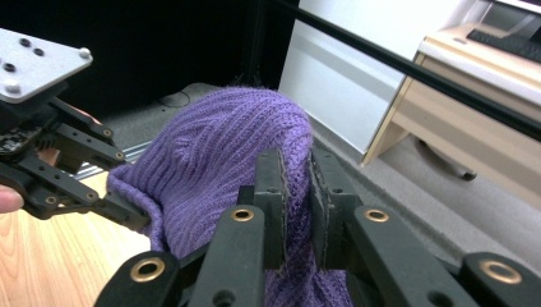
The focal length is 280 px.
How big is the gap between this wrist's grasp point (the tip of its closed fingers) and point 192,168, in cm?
7.9

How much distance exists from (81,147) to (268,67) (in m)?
1.350

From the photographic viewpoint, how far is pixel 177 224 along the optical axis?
0.167 m

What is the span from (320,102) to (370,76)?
0.364 meters

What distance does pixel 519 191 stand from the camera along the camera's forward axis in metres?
1.084

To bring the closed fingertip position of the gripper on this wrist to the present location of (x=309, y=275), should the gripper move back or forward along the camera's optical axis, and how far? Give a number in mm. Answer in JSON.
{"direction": "back", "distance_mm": 19}

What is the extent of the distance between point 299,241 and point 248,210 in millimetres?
30

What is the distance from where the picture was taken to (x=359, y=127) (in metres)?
1.510

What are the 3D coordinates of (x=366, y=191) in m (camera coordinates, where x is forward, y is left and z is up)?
(1.429, -0.499, -0.195)

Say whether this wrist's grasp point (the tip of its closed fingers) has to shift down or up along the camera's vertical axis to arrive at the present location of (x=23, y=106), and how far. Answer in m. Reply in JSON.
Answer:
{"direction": "up", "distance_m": 0.033}

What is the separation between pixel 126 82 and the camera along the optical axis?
1.446 metres

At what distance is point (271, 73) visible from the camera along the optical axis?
58.71 inches

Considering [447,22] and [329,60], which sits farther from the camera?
[329,60]

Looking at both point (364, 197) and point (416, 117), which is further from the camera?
point (364, 197)

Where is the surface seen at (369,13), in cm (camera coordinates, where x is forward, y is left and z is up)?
(123.5, -44.5, 62.5)

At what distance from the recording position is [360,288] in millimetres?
67

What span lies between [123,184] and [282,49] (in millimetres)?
1286

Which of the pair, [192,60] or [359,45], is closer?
[359,45]

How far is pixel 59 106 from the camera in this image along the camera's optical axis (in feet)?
0.672

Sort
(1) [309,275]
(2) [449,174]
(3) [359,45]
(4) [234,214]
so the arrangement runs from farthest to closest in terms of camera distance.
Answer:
(2) [449,174] > (3) [359,45] > (1) [309,275] > (4) [234,214]

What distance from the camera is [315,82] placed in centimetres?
161.3

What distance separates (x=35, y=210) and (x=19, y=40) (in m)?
0.102

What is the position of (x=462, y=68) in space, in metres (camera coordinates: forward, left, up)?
(1.040, -0.728, 0.320)

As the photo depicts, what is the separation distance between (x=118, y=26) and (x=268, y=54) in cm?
71.1

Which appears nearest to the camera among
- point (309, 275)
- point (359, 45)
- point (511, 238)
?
point (309, 275)

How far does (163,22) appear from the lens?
1.383 m

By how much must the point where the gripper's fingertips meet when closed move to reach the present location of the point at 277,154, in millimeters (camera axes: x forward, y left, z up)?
(-9, 6, 6)
